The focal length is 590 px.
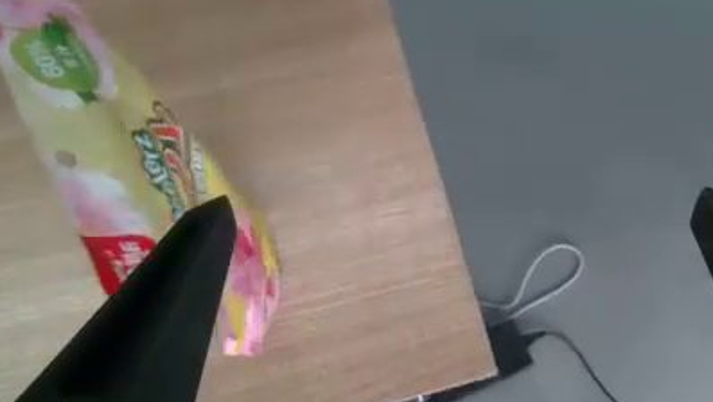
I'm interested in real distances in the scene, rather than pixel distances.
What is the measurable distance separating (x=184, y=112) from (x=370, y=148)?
5.32 inches

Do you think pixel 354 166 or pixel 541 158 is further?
pixel 541 158

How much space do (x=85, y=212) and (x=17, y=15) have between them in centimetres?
8.8

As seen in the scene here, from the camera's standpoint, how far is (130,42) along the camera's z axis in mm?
446

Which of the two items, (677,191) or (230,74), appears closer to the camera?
(230,74)

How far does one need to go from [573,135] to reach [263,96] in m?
0.920

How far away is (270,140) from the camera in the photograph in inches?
16.70

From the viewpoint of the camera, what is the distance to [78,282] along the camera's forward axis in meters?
0.407

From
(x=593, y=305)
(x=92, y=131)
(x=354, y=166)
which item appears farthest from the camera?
(x=593, y=305)

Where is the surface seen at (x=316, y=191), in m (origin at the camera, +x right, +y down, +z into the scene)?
(-0.028, -0.006, 0.416)

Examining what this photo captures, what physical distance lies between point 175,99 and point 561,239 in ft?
2.940

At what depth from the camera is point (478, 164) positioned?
1.181m

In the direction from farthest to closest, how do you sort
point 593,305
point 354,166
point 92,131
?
point 593,305, point 354,166, point 92,131

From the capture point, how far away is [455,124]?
3.951ft

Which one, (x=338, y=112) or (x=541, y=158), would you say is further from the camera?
(x=541, y=158)

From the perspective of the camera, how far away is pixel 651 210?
44.91 inches

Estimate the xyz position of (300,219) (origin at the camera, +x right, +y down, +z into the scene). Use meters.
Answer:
(-0.039, 0.014, 0.411)

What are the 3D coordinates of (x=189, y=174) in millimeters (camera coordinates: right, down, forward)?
(-86, -13, 311)

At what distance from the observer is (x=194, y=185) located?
0.315m

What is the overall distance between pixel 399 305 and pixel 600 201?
89.2 cm

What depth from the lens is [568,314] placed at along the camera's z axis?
3.600ft

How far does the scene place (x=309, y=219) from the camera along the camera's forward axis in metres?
0.411

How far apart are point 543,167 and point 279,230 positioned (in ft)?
2.905
